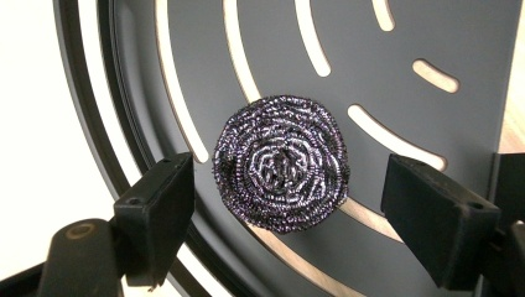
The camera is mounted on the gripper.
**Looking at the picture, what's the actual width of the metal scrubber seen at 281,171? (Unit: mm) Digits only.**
55

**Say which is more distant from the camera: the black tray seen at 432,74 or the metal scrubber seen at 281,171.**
black tray

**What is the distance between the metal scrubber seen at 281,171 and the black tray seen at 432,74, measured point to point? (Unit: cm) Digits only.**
9.9

